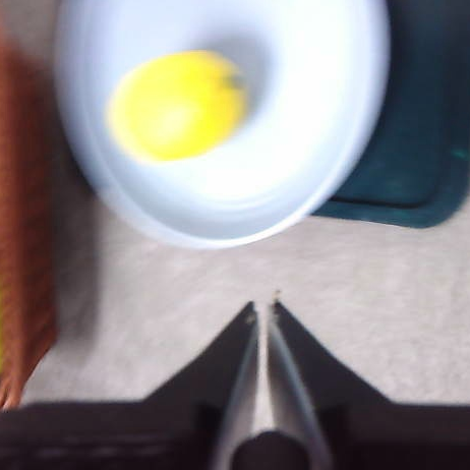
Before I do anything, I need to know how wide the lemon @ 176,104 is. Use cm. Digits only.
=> 5.0
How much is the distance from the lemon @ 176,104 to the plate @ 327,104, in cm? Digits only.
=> 7.5
